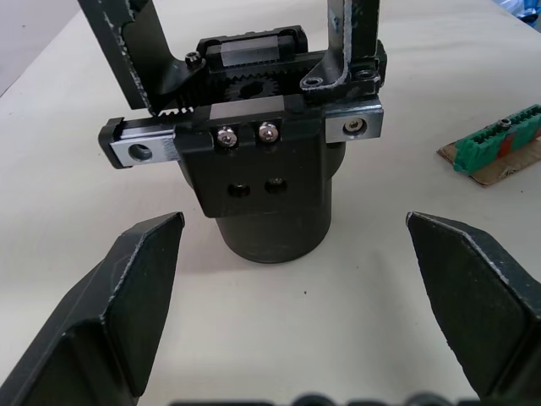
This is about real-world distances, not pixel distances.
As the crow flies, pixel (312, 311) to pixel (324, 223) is 0.03m.
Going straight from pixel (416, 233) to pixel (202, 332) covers 0.07m.
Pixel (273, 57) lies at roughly 0.10m from the camera.
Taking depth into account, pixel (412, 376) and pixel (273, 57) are 0.10m apart.
